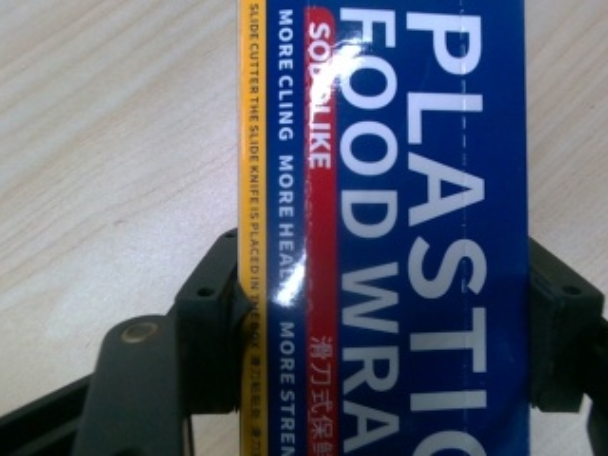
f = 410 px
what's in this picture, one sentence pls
A black gripper has its jaws on either side of a blue box of plastic food wrap, over a light wood-grain surface.
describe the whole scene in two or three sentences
Two black gripper jaws are positioned on either side of a box with printed text on it. The box is mostly blue with red and yellow-orange stripes and large white lettering running along its length. Behind it is a pale surface with a wood-like finish.
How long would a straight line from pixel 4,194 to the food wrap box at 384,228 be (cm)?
About 11.3 centimetres apart.
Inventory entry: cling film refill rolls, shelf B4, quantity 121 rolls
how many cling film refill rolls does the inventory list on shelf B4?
The inventory lists 121 rolls.
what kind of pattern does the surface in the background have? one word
Woodgrain
